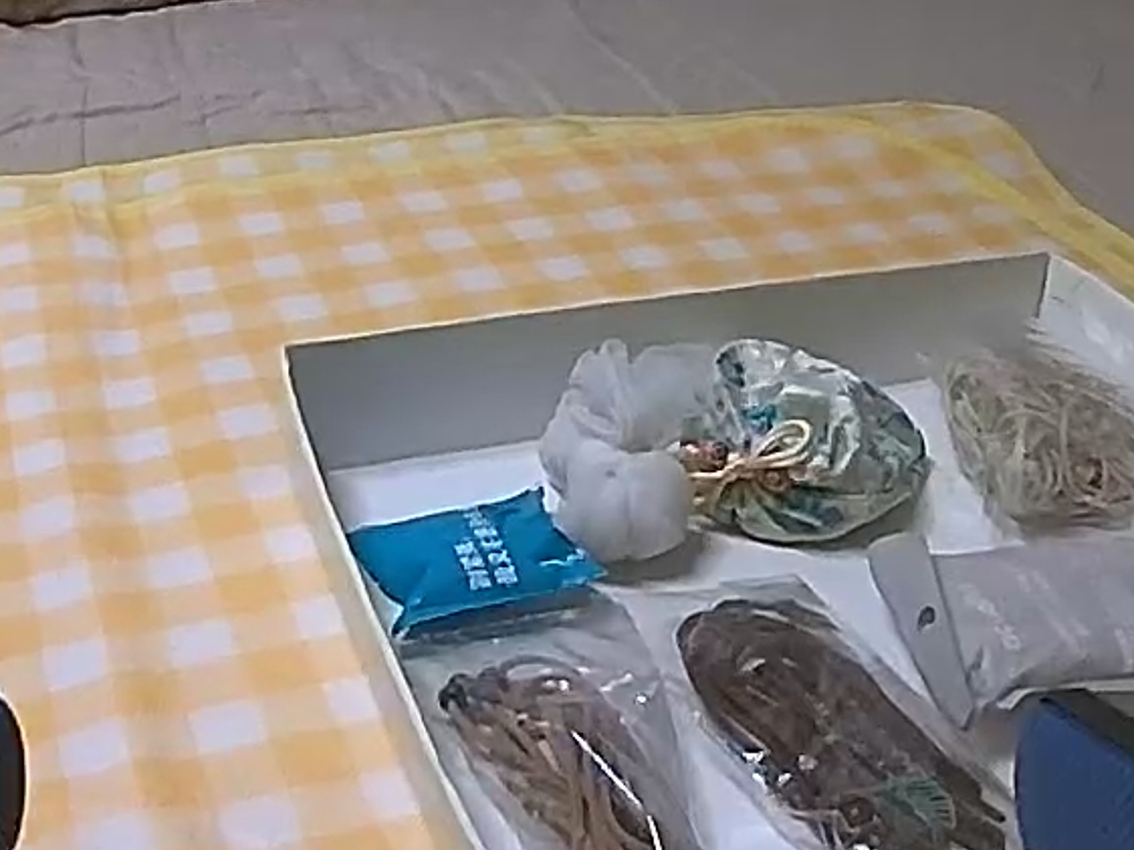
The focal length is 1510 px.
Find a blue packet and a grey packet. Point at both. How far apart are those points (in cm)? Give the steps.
Blue packet: pixel (475, 564), depth ≈ 44.1 cm
Grey packet: pixel (1050, 614), depth ≈ 41.1 cm
Offset in the image plane ≈ 16.6 cm
Depth offset = 44.1 − 41.1 = 3.0 cm
Total distance = √(offset in the image plane² + depth offset²) = √(16.6² + 3.0²) = 16.9 cm
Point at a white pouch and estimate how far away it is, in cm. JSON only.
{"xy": [626, 453], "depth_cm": 47.8}
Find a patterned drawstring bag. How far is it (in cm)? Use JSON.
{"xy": [818, 453], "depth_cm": 47.5}
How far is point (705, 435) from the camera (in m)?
0.484
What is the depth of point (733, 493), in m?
0.479
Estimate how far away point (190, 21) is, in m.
0.963
